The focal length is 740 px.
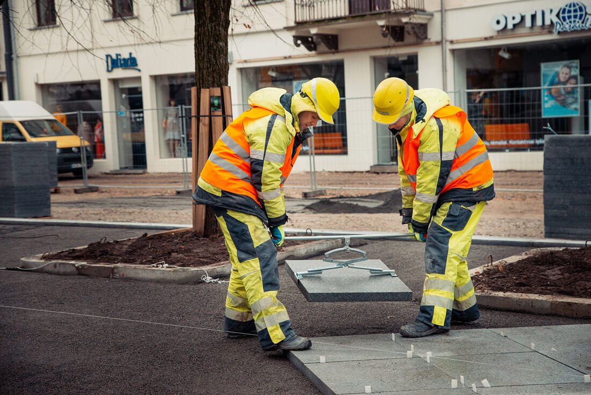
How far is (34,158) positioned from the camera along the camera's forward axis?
12227 millimetres

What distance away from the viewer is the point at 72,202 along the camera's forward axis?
51.8 ft

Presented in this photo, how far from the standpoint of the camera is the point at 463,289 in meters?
5.24

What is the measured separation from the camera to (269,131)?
183 inches

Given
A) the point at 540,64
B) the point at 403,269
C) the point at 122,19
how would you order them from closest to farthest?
the point at 403,269, the point at 122,19, the point at 540,64

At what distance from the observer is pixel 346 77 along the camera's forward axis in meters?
20.8

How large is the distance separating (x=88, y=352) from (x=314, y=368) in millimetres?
1625

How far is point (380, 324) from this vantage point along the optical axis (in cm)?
545

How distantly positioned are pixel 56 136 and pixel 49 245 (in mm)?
12380

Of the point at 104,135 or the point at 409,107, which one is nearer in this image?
the point at 409,107

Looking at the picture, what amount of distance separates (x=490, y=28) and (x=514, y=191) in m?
5.98

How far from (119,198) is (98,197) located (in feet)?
2.97

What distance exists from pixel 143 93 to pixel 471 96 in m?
11.6

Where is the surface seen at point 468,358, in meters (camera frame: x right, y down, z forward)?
(1.05, 0.98, 4.47)

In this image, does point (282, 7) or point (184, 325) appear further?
point (282, 7)

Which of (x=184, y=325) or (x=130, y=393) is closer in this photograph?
(x=130, y=393)

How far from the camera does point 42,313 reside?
238 inches

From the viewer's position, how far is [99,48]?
25.1 metres

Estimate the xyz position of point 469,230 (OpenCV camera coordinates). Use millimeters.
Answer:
(1213, 226, 5117)

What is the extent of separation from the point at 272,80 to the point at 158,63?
13.4ft

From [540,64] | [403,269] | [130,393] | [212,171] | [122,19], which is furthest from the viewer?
[540,64]

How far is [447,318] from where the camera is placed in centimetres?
498

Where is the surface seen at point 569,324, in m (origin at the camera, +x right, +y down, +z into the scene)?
(1.97, 0.91, 5.30)
